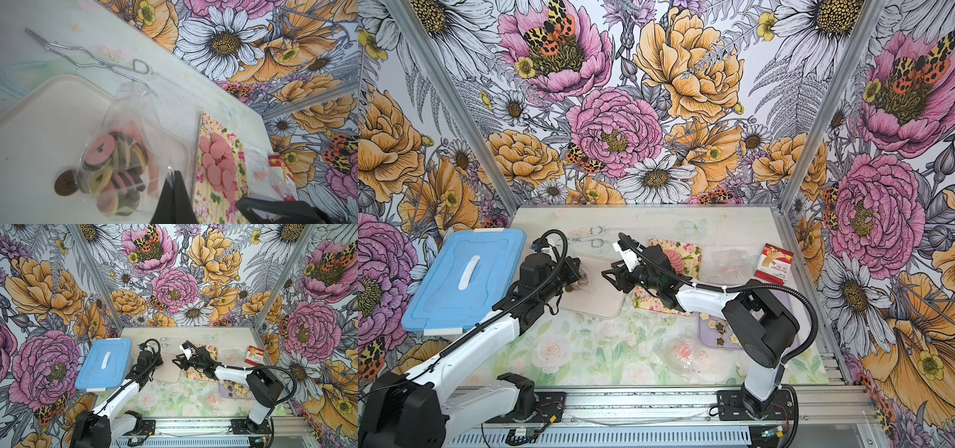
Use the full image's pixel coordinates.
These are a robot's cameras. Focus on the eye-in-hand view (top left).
The spot at pixel x=76, y=14 sits 0.302 metres from the camera.
The spot at pixel x=46, y=180 appears at a camera distance of 0.167 metres.
From the look of it, the spot at pixel x=307, y=127 is 0.647 metres from the camera.
The spot at pixel x=252, y=26 sits 0.415 metres from the camera.
From the viewpoint of this photo, the spot at pixel x=64, y=105 is 0.212 metres away.
The distance separating the spot at pixel x=252, y=26 and the spot at pixel x=76, y=14 is roughly 0.511 metres.
The 3D distance between the spot at pixel x=307, y=127 and the spot at pixel x=206, y=105 comes to 0.608 metres.
The image puts the spot at pixel x=206, y=105 at a depth of 0.462 metres.
